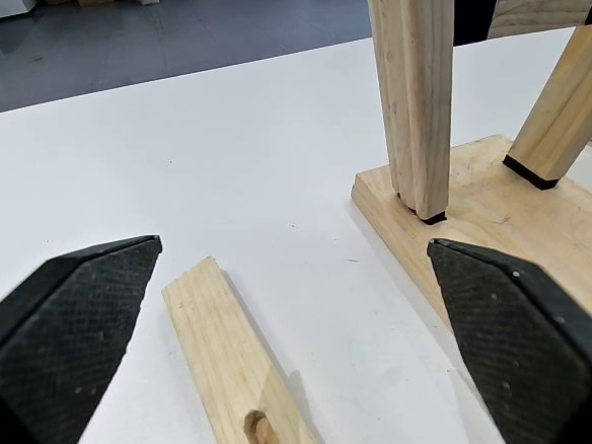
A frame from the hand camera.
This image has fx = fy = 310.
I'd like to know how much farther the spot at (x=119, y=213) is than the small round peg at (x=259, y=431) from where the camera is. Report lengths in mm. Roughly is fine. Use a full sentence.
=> Along the optical axis, the spot at (x=119, y=213) lies beyond the small round peg at (x=259, y=431) by 127 millimeters.
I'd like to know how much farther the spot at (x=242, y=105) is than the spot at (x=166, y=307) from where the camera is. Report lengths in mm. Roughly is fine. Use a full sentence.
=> Along the optical axis, the spot at (x=242, y=105) lies beyond the spot at (x=166, y=307) by 180 millimeters.
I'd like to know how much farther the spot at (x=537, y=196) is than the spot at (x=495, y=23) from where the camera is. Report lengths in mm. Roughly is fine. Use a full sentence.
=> Along the optical axis, the spot at (x=537, y=196) lies beyond the spot at (x=495, y=23) by 67 millimeters.
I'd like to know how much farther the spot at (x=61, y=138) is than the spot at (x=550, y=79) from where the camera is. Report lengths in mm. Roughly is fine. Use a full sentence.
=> Along the optical axis, the spot at (x=61, y=138) lies beyond the spot at (x=550, y=79) by 150 millimeters.
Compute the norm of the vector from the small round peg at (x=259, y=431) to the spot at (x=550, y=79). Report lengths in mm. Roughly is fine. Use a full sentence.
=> The straight-line distance between the small round peg at (x=259, y=431) and the spot at (x=550, y=79) is 258 millimeters.
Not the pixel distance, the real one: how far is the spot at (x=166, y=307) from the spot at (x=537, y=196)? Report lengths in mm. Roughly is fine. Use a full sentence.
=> The 3D distance between the spot at (x=166, y=307) and the spot at (x=537, y=196) comes to 254 millimeters.
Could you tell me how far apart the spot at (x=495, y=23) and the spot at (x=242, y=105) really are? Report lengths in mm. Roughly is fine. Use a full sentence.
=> The distance from the spot at (x=495, y=23) to the spot at (x=242, y=105) is 284 millimeters.
